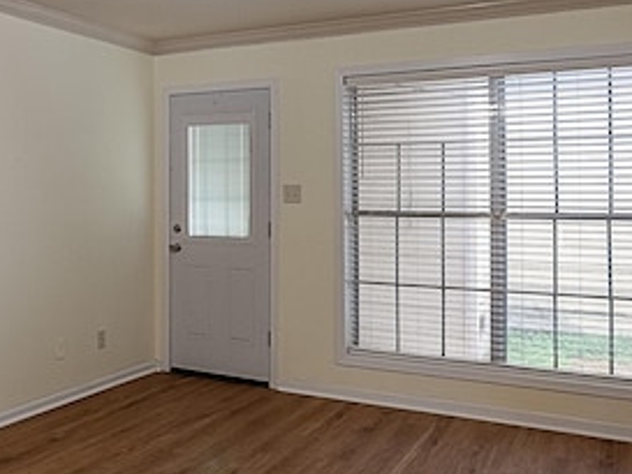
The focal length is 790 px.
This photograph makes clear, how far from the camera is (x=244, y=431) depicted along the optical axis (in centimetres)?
449

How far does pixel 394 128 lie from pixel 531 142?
0.80m

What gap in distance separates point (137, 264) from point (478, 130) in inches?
97.0

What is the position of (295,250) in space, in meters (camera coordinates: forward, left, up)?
(5.35, 0.16, -0.09)

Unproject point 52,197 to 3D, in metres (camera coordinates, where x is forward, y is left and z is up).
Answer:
(4.65, 1.61, 0.24)

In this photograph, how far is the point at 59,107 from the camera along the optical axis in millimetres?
4679

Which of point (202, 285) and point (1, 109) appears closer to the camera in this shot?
point (1, 109)

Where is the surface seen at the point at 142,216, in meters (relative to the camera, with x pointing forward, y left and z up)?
(5.60, 1.26, 0.15)

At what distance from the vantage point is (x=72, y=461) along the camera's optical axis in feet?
12.6

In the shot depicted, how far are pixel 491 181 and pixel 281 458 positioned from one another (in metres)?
2.04

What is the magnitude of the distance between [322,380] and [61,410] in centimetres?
170

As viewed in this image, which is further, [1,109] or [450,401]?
[450,401]

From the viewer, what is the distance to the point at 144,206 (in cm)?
563

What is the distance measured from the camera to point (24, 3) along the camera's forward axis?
13.9 ft

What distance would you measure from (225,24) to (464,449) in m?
2.90

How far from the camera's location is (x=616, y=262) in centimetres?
467

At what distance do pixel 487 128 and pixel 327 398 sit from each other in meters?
1.96

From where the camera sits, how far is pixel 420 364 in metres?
5.08

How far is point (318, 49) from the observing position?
5.21 meters

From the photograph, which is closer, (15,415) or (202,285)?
(15,415)

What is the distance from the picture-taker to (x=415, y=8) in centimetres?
479
